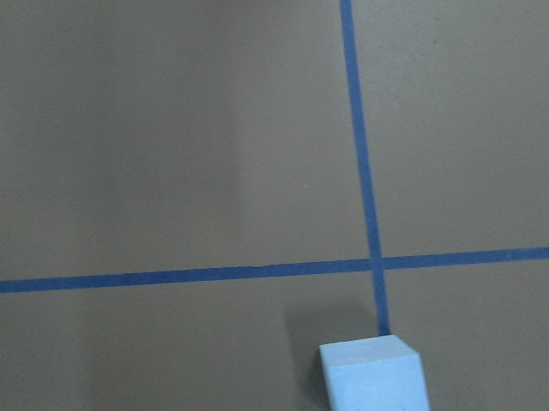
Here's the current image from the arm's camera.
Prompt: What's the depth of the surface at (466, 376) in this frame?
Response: about 31.5 cm

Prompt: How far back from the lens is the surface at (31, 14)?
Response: about 34.4 cm

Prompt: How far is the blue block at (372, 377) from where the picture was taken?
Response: about 25.8 cm

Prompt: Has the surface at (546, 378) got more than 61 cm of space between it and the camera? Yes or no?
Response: no

